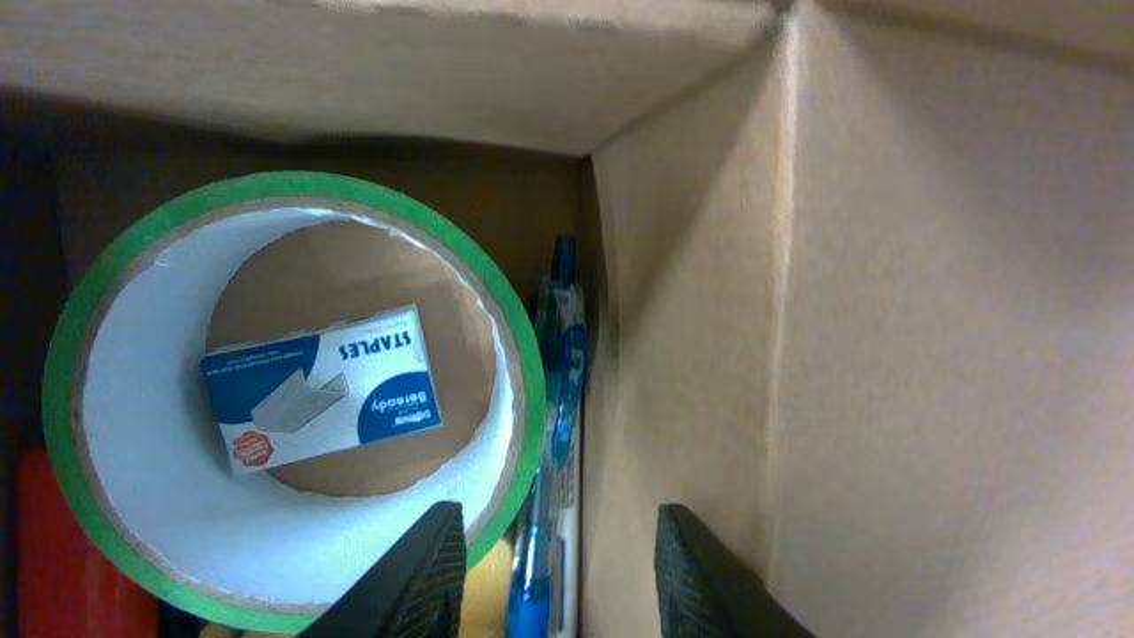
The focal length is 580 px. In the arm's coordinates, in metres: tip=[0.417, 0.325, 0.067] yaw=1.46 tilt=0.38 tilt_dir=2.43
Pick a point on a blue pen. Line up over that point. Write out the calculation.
Blue pen: at (560, 330)
Spot straight below the gripper: (530, 461)
Offset right in the image ≈ 0.011 m
Offset up in the image ≈ 0.024 m
Image right, in the arm's axes = (cos(yaw), sin(yaw)) = (cos(1.46), sin(1.46)) = (0.111, 0.994)
Image up, in the arm's axes = (-sin(yaw), cos(yaw)) = (-0.994, 0.111)
Move = offset right × image right + offset up × image up = 0.011 × (0.111, 0.994) + 0.024 × (-0.994, 0.111) = (-0.023, 0.014) m
Target = tip + move = (0.417, 0.325) + (-0.023, 0.014) = (0.394, 0.339) m
Distance to move = √((-0.023)² + 0.014²) = 0.027 m
Lined up already (within 0.02 m)? 0.027 ≥ 0.02, so no
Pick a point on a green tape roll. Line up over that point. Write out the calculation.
Green tape roll: at (238, 192)
Spot straight below the gripper: (530, 461)
Offset right in the image ≈ -0.054 m
Offset up in the image ≈ 0.055 m
Image right, in the arm's axes = (cos(yaw), sin(yaw)) = (cos(1.46), sin(1.46)) = (0.111, 0.994)
Image up, in the arm's axes = (-sin(yaw), cos(yaw)) = (-0.994, 0.111)
Move = offset right × image right + offset up × image up = -0.054 × (0.111, 0.994) + 0.055 × (-0.994, 0.111) = (-0.061, -0.048) m
Target = tip + move = (0.417, 0.325) + (-0.061, -0.048) = (0.356, 0.277) m
Distance to move = √((-0.061)² + (-0.048)²) = 0.078 m
Lined up already (within 0.02 m)? 0.078 ≥ 0.02, so no
